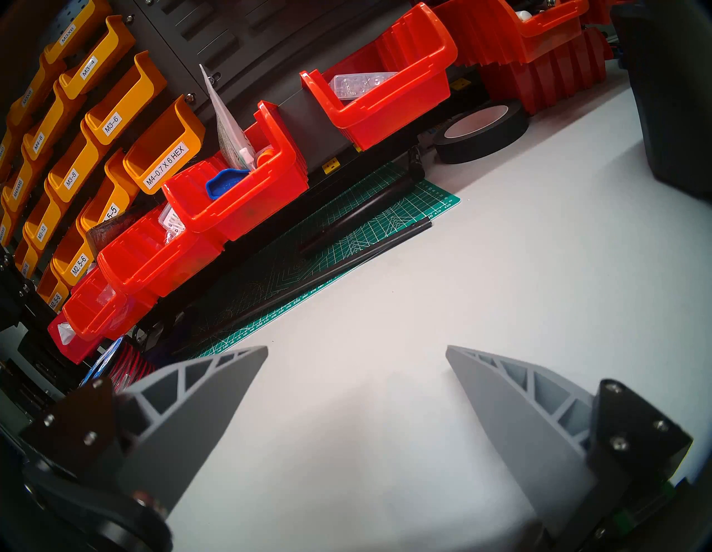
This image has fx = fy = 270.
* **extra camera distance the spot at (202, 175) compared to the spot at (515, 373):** 16.0 centimeters.
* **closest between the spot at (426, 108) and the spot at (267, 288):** The spot at (426, 108).
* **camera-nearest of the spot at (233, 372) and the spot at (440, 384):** The spot at (233, 372).
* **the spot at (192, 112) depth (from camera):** 28.6 centimeters.
